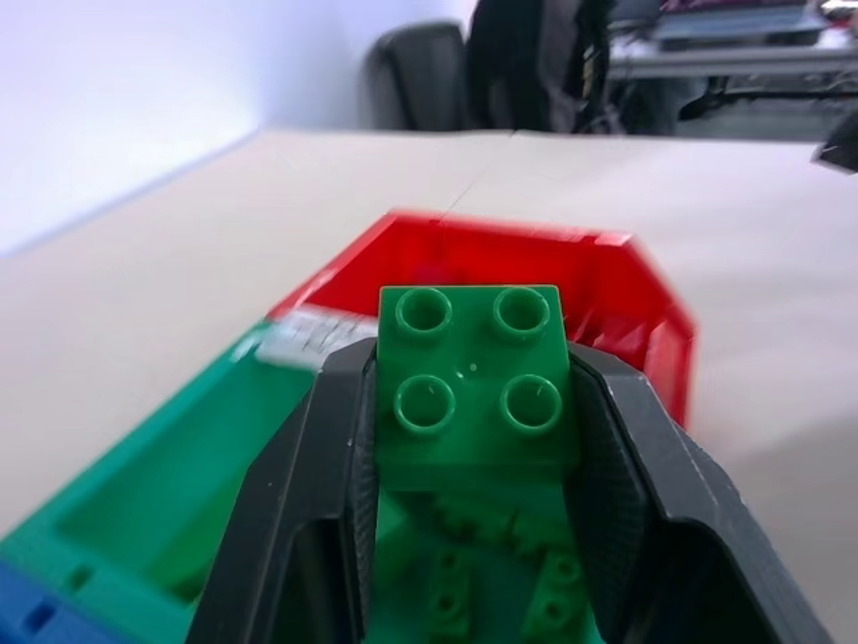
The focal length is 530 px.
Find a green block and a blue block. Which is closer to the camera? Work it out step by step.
Green block: at (472, 383), depth ≈ 8.6 cm
Blue block: at (34, 616), depth ≈ 14.0 cm
Comparison: 8.6 < 14.0
Closer to the camera: green block
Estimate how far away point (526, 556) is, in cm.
20.1
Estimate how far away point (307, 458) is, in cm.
6.4
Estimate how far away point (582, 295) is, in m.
0.285
